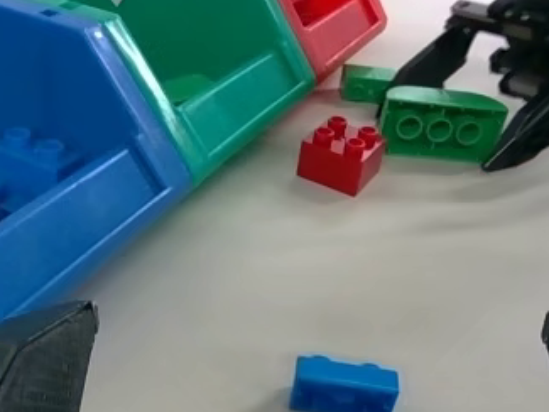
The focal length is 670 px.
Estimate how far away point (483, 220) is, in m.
0.323
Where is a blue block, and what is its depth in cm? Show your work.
Position in the image: (345, 389)
Edge pixels: (294, 381), (397, 398)
Size in pixels = sqrt((397 - 294)^2 + (398 - 381)^2) = 104 px
Physical size ≈ 3.2 cm
Depth = focal length * physical size / size in pixels = 670 * 3.2 / 104 = 20.6 cm
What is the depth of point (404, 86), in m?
0.346
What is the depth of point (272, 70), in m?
0.315
